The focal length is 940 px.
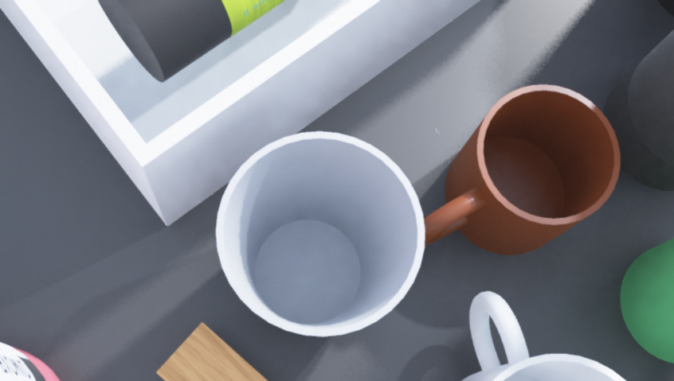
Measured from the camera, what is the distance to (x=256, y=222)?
0.474m

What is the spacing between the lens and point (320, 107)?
52.1 centimetres

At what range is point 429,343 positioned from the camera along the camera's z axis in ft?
1.672

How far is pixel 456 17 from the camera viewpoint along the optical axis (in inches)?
22.00

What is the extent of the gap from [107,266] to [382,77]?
188 mm

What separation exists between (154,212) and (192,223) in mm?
22

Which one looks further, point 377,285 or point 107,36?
point 107,36

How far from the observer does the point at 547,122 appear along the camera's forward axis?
1.656 feet

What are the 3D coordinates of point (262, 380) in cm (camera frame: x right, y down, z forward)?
(-3.7, 9.4, 46.4)

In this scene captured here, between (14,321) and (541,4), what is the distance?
35.1 centimetres

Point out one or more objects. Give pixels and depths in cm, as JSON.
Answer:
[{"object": "cup", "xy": [320, 234], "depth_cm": 51.5}, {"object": "mug", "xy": [531, 169], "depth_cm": 53.5}]

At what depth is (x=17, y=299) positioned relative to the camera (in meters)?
0.497

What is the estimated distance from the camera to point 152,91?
0.529m

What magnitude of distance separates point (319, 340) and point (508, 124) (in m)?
0.157

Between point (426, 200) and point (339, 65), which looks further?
point (426, 200)

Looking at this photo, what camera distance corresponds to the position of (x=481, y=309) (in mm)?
460

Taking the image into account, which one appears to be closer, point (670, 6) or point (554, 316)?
point (554, 316)

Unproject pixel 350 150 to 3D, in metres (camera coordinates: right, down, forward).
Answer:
(0.006, -0.018, 0.426)
